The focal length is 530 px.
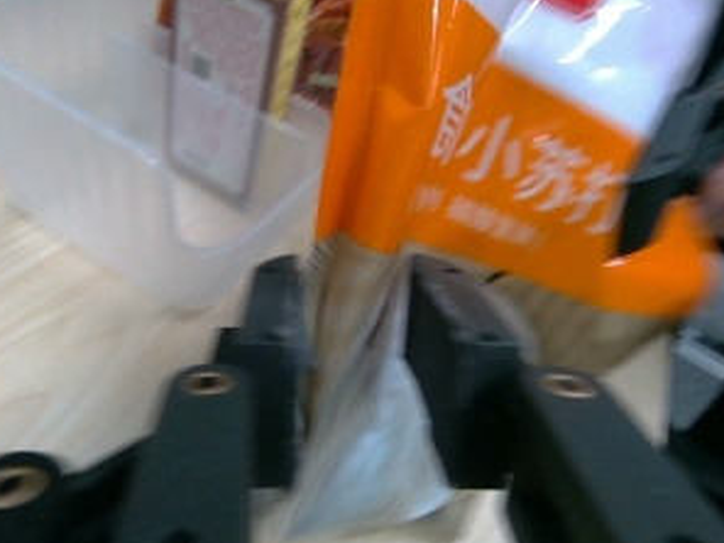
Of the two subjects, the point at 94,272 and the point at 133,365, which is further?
the point at 94,272

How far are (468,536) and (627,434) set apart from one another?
17.0cm

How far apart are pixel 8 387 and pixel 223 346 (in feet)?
0.529

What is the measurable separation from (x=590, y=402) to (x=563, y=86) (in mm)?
97

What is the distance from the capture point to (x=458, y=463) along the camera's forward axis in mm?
80

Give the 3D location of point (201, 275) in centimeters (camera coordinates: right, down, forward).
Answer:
(-6.6, 0.1, 21.2)

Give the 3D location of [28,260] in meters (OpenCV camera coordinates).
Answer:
(-0.152, -0.005, 0.227)

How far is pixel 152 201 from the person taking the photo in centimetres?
18.0

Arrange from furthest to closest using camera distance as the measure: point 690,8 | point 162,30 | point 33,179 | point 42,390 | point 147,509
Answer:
1. point 162,30
2. point 33,179
3. point 42,390
4. point 690,8
5. point 147,509

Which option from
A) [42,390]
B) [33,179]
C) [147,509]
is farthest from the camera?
[33,179]

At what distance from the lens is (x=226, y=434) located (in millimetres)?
59

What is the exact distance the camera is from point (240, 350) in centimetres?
7.7

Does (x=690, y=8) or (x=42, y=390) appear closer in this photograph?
(x=690, y=8)

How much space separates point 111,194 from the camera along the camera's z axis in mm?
191

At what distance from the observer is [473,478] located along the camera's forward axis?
8.1 cm

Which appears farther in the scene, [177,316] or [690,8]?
[177,316]

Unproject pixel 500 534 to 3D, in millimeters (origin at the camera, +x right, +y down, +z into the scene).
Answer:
(54, 104, 216)

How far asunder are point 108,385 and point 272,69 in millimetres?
151

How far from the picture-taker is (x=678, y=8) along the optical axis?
16.0cm

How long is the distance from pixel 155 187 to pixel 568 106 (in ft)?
0.416

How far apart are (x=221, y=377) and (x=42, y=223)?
0.721 feet

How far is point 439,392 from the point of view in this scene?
86 millimetres

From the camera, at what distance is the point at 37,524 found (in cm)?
5.0
